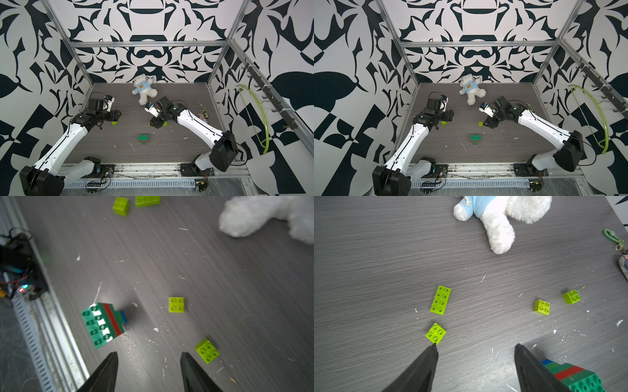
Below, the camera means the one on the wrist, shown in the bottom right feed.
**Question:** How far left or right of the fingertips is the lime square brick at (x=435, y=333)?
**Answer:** left: 8.3 centimetres

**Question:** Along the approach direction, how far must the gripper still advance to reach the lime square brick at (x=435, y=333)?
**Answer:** 11.0 centimetres

